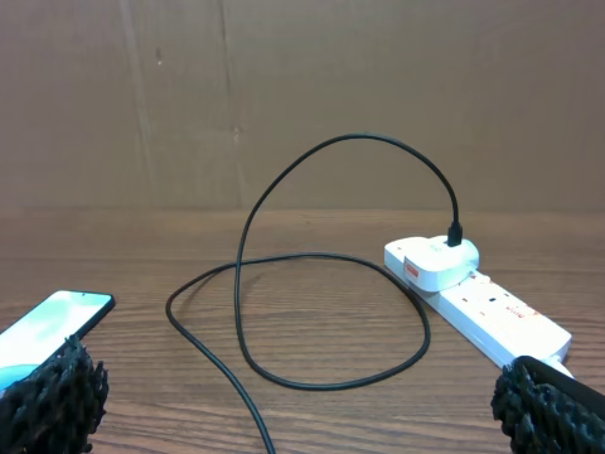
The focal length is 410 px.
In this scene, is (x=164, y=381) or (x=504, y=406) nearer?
(x=504, y=406)

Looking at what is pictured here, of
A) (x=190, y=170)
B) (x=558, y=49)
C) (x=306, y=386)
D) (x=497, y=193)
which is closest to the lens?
(x=306, y=386)

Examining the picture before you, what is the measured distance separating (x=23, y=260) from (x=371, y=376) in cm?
47.0

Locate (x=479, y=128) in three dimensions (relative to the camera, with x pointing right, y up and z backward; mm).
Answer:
(247, 138, -561)

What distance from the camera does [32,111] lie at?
63.0 cm

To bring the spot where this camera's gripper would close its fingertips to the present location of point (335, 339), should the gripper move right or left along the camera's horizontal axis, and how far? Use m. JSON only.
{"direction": "right", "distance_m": 0.029}

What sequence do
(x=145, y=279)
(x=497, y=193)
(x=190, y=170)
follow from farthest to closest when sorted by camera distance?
(x=190, y=170) > (x=497, y=193) > (x=145, y=279)

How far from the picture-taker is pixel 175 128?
61.4cm

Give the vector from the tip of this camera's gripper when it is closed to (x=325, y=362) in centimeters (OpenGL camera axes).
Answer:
(1.8, -8.0, -24.9)

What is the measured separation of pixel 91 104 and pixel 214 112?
0.190m

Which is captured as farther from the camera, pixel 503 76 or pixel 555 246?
pixel 503 76

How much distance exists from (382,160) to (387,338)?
0.306 meters

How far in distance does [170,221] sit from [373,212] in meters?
0.307

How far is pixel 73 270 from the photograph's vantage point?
0.502 m

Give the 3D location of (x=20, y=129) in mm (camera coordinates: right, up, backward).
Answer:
(-442, 154, -644)

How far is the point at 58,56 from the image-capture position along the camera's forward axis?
591 mm

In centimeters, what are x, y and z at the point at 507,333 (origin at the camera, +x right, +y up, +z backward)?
(16.6, -8.6, -32.6)

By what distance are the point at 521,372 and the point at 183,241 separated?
514 millimetres

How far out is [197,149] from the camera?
62.4 centimetres

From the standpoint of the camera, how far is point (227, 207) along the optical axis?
657mm

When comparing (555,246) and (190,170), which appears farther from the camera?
(190,170)

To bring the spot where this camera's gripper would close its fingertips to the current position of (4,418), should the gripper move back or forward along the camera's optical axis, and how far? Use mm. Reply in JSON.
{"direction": "back", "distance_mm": 29}

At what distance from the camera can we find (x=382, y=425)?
287 mm

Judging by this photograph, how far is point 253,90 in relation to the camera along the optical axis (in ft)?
1.895

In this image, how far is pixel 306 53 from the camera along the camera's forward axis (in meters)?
0.549

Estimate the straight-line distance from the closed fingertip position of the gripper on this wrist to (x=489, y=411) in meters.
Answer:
0.258

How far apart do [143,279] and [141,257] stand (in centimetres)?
5.5
